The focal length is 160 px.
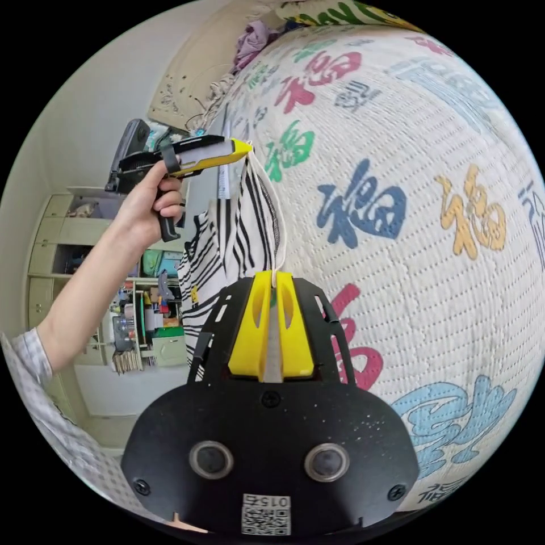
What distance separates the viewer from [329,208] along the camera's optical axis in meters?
0.15

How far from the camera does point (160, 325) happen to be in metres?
2.07

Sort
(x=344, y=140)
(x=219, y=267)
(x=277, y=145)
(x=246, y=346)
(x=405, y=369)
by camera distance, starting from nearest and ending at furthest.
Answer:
(x=246, y=346) < (x=405, y=369) < (x=344, y=140) < (x=277, y=145) < (x=219, y=267)

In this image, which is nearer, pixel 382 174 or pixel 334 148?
pixel 382 174

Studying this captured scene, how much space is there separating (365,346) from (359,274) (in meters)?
0.07

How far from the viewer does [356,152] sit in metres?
0.12

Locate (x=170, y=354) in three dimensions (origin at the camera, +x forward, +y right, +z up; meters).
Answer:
(1.839, -1.474, -1.085)

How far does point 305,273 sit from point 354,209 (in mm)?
87

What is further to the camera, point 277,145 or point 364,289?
point 277,145

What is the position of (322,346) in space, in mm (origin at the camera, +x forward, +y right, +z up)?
(67, 22, -31)

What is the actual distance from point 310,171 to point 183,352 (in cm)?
257.5

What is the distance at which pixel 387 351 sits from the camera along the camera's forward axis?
11.0 cm

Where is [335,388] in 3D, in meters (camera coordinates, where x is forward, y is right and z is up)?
(0.047, 0.022, -0.039)

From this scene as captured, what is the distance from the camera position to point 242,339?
0.07 m

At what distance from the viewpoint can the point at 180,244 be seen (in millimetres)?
2320

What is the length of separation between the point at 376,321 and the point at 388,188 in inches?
4.64

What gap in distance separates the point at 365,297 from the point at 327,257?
5.5 centimetres

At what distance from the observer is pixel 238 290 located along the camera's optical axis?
9.8 centimetres

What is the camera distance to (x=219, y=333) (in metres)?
0.07

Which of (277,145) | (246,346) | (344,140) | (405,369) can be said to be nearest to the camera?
(246,346)

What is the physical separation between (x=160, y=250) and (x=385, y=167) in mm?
2732

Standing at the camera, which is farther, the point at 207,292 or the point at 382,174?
the point at 207,292

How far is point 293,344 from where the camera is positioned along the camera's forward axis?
69 mm
